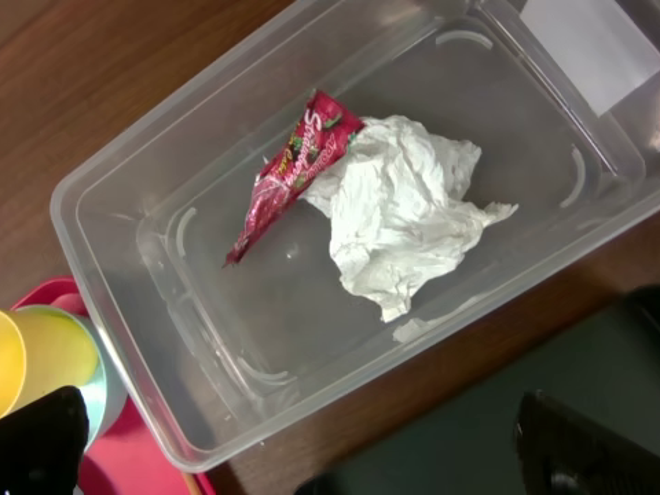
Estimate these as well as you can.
Query: Tell me the distance between pixel (568, 322) and pixel (538, 142). Use millimeters. A rough figure will do. Return JSON.
Result: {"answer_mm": 121}
Query: Tell me the distance between pixel (598, 168) and pixel (7, 153). Use millimeters. A rough figure will do. Return JSON.
Result: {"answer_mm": 478}
Query: Tell me the distance between pixel (444, 462) and pixel (432, 112). Use millimeters. A rough figure will do. Return JSON.
Result: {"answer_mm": 241}
Query: Less than 200 mm from the camera: is that where pixel (538, 142) is? Return JSON.
Result: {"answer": false}
Query: Need depth of pixel (7, 153) from the camera. Use millimeters. A rough figure will do. Return JSON.
Result: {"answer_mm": 385}
Query: Estimate the camera's range to pixel (444, 462). Use millimeters. A rough figure will do. Return JSON.
Result: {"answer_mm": 302}
Query: What's the depth to pixel (527, 439) in millimeters? A rough figure will do. Return JSON.
Result: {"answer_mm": 93}
